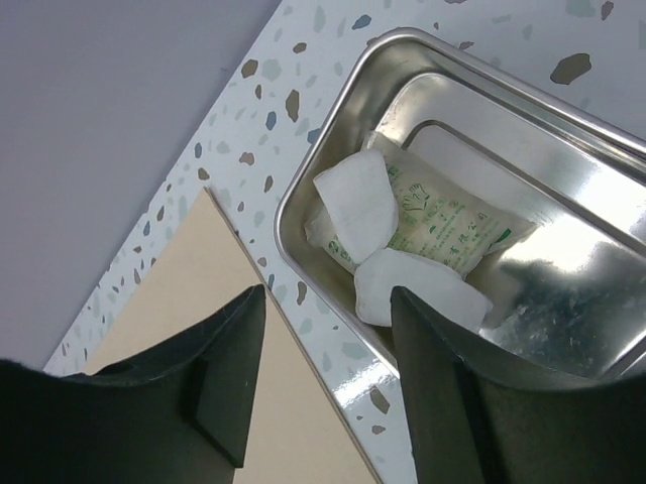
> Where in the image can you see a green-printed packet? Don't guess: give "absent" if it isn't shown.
<454, 227>
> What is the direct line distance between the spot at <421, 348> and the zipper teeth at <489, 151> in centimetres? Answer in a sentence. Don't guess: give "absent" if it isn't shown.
absent
